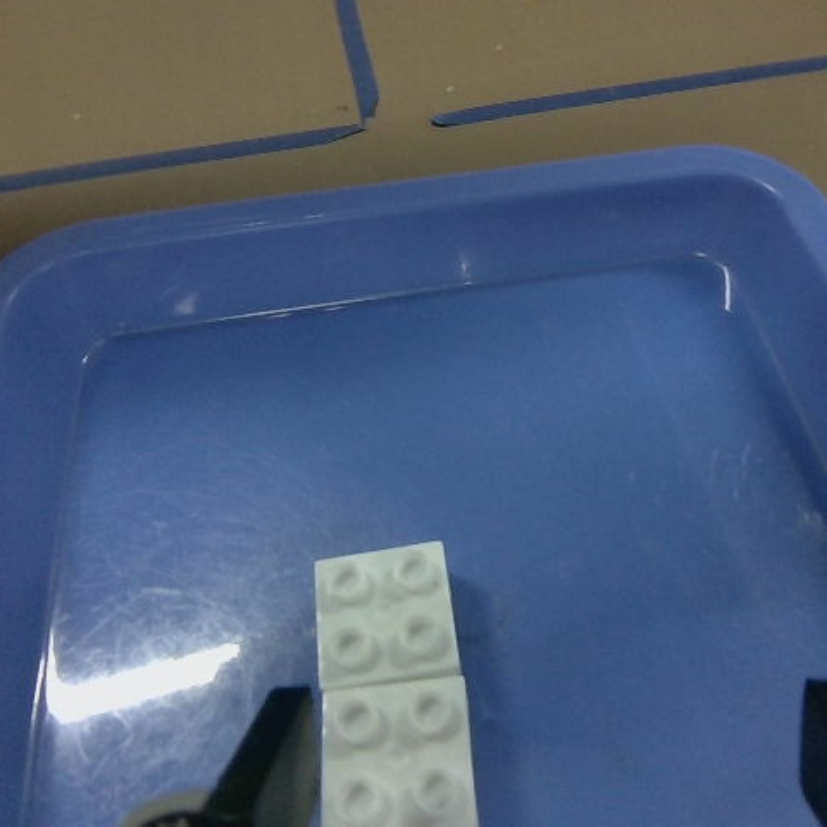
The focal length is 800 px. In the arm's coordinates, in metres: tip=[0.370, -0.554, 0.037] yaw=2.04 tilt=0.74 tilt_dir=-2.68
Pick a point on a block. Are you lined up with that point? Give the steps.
Block: pixel (385, 629)
Spot straight below the gripper: (546, 756)
Offset right in the image ≈ -0.037 m
Offset up in the image ≈ 0.023 m
Image right, in the arm's axes = (cos(yaw), sin(yaw)) = (cos(2.04), sin(2.04)) = (-0.452, 0.892)
Image up, in the arm's axes = (-sin(yaw), cos(yaw)) = (-0.892, -0.452)
Move = offset right * image right + offset up * image up = -0.037 * (-0.452, 0.892) + 0.023 * (-0.892, -0.452) = (-0.004, -0.043) m
Goal = tip + move = (0.370, -0.554) + (-0.004, -0.043) = (0.366, -0.597) m
Distance to move = sqrt((-0.004)^2 + (-0.043)^2) = 0.043 m
Lined up (within 0.02 m)? 0.043 >= 0.02, so no
